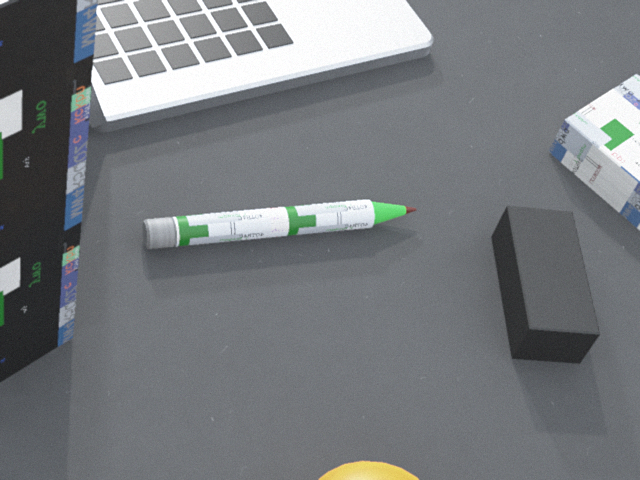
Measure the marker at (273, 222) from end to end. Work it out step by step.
True span: about 14.0 cm
Edge pixels: (143, 234), (415, 209)
Span in the image = sqrt((415 - 143)^2 + (234 - 209)^2) = 273 px
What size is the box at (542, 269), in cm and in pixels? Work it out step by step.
True span: about 7.8 cm
Edge pixels: (532, 208), (558, 361)
Span in the image = sqrt((558 - 532)^2 + (361 - 208)^2) = 155 px
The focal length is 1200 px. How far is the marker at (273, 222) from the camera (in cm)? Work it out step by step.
Distance from the camera = focal length * true span / span in the image = 1200 * 14.0 / 273 = 61.5 cm
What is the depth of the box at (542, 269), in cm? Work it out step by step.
Distance from the camera = focal length * true span / span in the image = 1200 * 7.8 / 155 = 60.4 cm
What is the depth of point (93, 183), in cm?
58.8
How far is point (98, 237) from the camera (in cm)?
56.9
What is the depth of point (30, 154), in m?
0.412
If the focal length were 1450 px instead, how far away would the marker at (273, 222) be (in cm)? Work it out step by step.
Distance from the camera = focal length * true span / span in the image = 1450 * 14.0 / 273 = 74.4 cm
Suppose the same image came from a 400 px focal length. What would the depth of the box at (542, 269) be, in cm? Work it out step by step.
Distance from the camera = focal length * true span / span in the image = 400 * 7.8 / 155 = 20.1 cm
